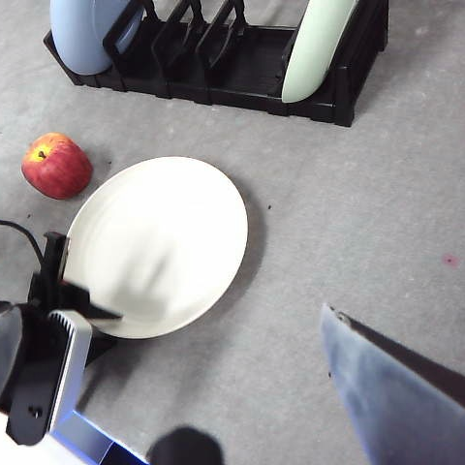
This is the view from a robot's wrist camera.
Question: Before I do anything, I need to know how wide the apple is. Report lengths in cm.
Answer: 7.7 centimeters

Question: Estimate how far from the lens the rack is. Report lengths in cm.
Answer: 50.8 centimeters

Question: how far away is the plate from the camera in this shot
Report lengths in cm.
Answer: 46.2 centimeters

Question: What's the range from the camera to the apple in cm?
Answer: 48.8 centimeters

